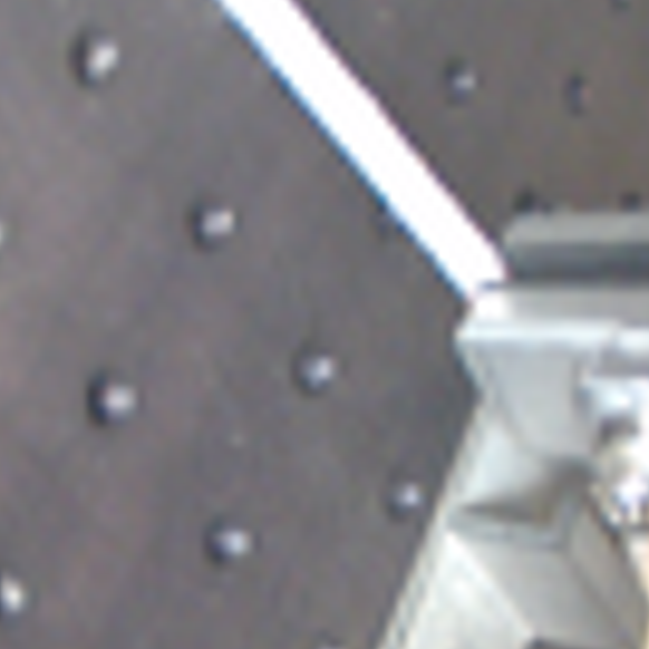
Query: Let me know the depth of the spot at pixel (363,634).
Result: 16.4 cm
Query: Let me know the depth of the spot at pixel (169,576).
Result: 14.3 cm
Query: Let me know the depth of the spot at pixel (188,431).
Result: 14.5 cm
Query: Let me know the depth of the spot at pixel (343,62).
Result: 16.3 cm
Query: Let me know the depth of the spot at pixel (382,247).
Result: 16.8 cm
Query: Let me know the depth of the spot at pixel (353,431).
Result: 16.3 cm
